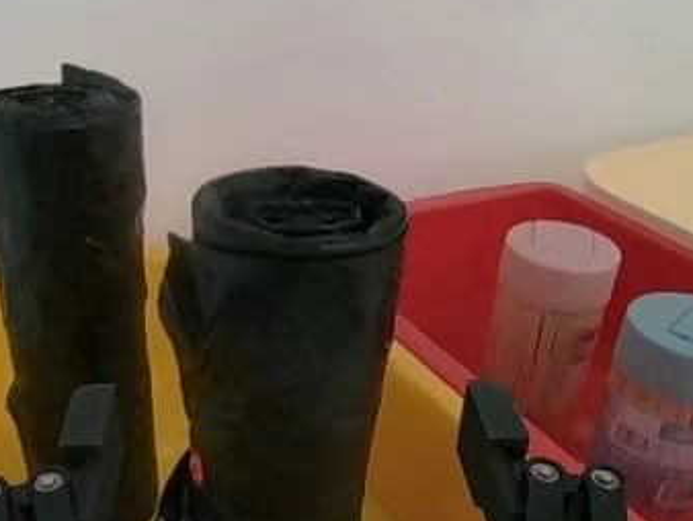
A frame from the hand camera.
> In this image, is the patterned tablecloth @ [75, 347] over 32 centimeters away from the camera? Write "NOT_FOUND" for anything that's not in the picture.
NOT_FOUND
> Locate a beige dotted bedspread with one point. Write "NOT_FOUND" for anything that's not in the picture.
NOT_FOUND
